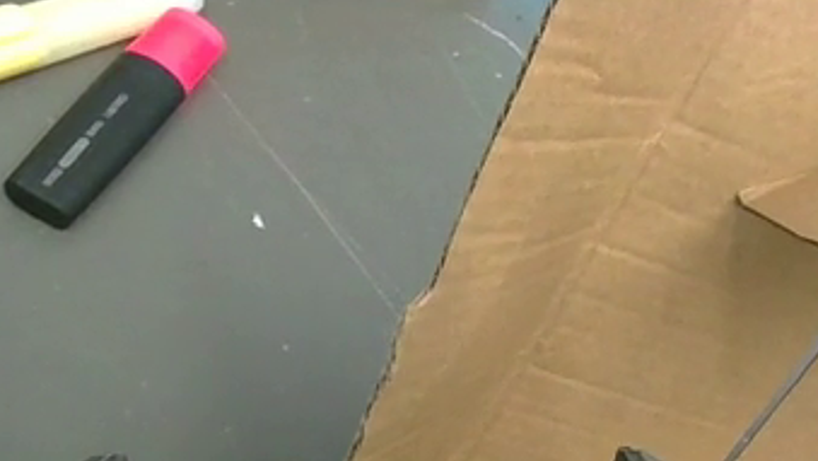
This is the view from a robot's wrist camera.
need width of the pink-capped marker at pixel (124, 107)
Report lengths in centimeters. 2.7 centimeters or so.
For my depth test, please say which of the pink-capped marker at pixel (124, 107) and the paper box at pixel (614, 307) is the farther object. The pink-capped marker is further.
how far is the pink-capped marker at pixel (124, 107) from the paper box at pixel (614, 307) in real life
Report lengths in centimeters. About 19.4 centimeters.
